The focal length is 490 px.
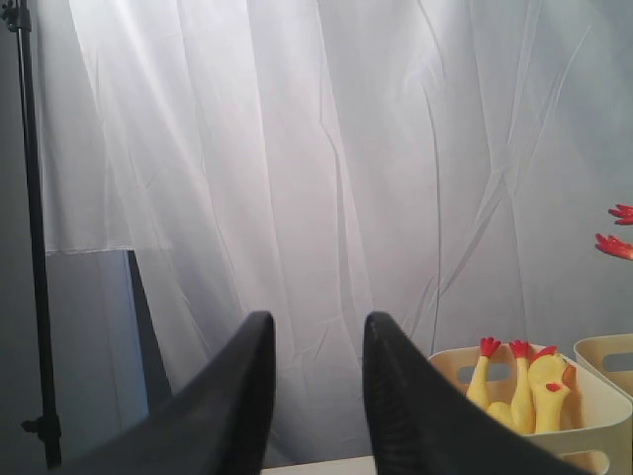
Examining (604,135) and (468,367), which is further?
(604,135)

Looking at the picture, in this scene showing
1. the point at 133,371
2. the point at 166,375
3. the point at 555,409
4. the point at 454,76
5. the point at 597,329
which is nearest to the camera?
the point at 555,409

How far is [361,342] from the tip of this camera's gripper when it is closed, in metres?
0.770

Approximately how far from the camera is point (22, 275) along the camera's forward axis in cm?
85.0

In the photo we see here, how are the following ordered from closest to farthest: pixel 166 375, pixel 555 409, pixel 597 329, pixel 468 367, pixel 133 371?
pixel 555 409 < pixel 468 367 < pixel 597 329 < pixel 166 375 < pixel 133 371

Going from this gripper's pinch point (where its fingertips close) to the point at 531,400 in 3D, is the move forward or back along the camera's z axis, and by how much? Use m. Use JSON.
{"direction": "forward", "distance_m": 0.503}

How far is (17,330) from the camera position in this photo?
0.870 m

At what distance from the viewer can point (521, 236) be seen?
0.812m

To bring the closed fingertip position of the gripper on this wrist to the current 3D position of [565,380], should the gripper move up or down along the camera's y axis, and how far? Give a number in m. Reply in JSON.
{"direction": "down", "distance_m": 0.174}

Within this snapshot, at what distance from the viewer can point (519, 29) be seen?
75.8 cm

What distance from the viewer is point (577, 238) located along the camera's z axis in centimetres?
80.9

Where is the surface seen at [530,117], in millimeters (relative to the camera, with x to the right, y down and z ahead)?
(342, -155, 780)

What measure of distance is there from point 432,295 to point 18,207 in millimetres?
720

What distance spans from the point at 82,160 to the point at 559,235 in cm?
83.8

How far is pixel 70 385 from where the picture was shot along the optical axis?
3.593 ft

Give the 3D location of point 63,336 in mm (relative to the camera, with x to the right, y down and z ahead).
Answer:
(-548, 267, 1073)

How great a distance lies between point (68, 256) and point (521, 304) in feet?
2.920

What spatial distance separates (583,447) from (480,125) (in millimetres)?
486

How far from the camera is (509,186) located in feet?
2.624

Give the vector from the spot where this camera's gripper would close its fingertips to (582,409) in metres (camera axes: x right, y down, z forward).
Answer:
(0.320, 0.203, 0.473)

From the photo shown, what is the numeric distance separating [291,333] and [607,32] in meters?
0.705

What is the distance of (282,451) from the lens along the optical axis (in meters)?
0.947

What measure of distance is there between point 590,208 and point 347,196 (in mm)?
394

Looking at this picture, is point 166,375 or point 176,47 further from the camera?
point 166,375

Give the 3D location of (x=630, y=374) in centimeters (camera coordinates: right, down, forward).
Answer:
(46.0, 23.3, 71.7)

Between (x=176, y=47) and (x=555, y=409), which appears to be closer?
(x=555, y=409)

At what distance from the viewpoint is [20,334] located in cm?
86.9
